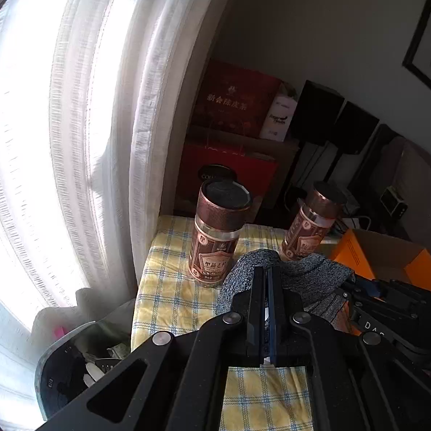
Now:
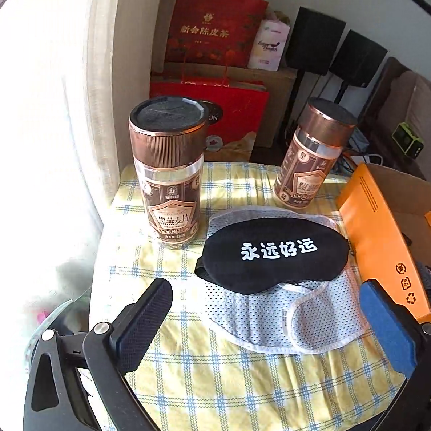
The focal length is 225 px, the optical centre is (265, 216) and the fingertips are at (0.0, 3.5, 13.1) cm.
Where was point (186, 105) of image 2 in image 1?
[236, 188]
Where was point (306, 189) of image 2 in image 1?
[306, 249]
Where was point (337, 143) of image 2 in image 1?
[331, 216]
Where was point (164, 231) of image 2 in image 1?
[205, 273]
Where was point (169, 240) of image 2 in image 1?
[206, 279]
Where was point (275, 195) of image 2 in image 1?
[282, 252]
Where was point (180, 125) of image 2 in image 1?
[236, 204]
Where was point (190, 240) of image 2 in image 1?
[220, 281]
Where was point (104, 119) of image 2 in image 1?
[159, 178]
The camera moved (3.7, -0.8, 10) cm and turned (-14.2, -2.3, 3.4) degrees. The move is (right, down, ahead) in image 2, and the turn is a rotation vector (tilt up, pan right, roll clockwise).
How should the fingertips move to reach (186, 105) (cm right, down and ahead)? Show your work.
Same point in image 1: (236, 188)
Lens distortion: too large to triangulate
Depth by eye ≈ 16.2 cm
Right of the camera ≈ -6.5 cm
Down from the camera ≈ -9.1 cm
Offset = (right, down, depth) - fingertips = (-6.5, -9.1, 16.2) - (0.0, 3.5, 13.1) = (-6.5, -12.6, 3.1) cm
Between the fingers? no
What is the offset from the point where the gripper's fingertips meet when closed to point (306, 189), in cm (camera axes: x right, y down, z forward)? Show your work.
Same point in image 1: (306, 249)
Lens distortion: small
With the camera's turn undone = (306, 249) rotated by (14.2, 2.3, -3.4) degrees = (315, 190)
Shift in x = 315 - 306 = 9 px, too small to triangulate
Depth by eye ≈ 29.8 cm
Right of the camera = (x - centre x) · depth / focal length = (306 - 265) · 29.8 / 225 = 5.4 cm
Down from the camera = (y - centre y) · depth / focal length = (189 - 216) · 29.8 / 225 = -3.6 cm
Offset = (right, down, depth) - fingertips = (5.4, -3.6, 29.8) - (0.0, 3.5, 13.1) = (5.4, -7.1, 16.7) cm
Between the fingers? no
